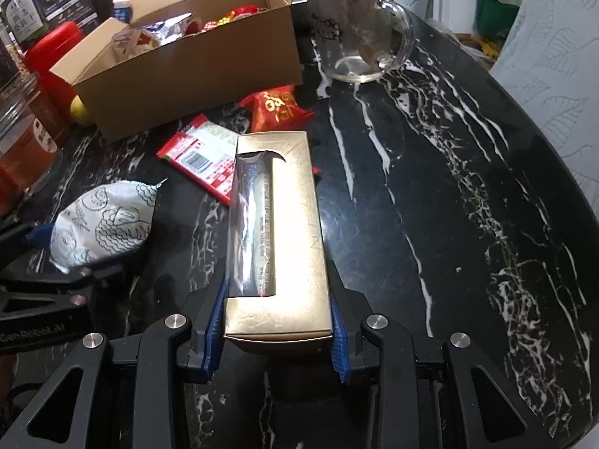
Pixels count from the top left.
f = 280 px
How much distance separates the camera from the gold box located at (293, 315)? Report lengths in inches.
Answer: 3.3 in
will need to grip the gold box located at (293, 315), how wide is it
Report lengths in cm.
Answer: 3.6 cm
